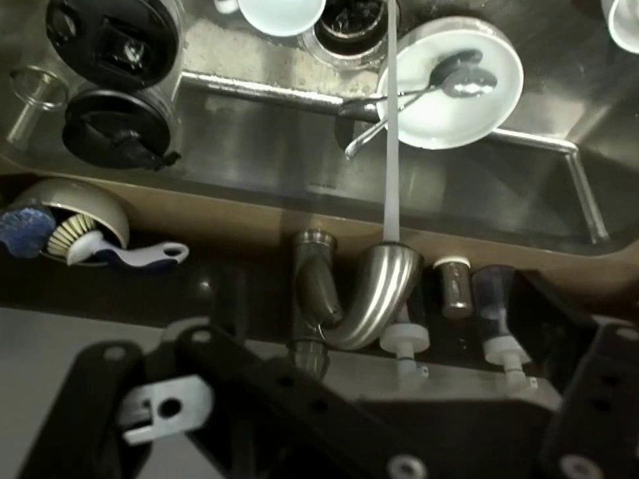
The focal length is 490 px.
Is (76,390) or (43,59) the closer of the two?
(76,390)

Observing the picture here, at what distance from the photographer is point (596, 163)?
2.302 ft

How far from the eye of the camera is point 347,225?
0.61 metres

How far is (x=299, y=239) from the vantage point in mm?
627

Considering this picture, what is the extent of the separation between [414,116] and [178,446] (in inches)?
20.03

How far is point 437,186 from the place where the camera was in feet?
2.21

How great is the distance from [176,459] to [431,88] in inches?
21.23

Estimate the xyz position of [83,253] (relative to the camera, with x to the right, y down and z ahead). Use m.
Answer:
(-0.282, 0.016, 0.567)

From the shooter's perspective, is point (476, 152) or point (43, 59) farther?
point (476, 152)

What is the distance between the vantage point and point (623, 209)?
643mm

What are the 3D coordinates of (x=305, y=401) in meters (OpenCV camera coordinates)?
(-0.003, 0.029, 0.087)

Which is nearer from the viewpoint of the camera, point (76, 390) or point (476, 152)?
point (76, 390)

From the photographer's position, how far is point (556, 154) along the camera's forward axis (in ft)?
2.44

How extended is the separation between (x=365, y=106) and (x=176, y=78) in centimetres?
27.5

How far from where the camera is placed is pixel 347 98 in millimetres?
689

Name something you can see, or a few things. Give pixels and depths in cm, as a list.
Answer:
- pale metal plate (196, 398): 11.2 cm

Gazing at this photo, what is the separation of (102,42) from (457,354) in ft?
1.84

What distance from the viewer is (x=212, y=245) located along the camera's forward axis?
661mm
